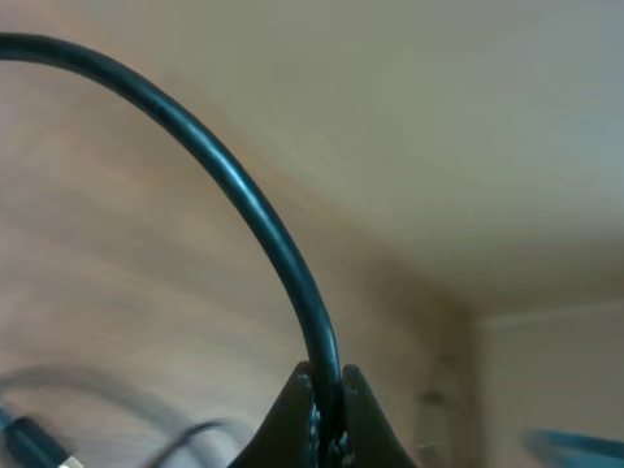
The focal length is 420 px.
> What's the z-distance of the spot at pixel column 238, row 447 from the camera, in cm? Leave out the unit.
44.6
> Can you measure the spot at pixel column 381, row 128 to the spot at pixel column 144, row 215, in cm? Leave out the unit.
30.6
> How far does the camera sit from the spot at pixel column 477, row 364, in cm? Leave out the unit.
90.8
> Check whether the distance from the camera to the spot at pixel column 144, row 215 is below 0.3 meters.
No.
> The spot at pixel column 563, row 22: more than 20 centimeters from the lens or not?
Yes.
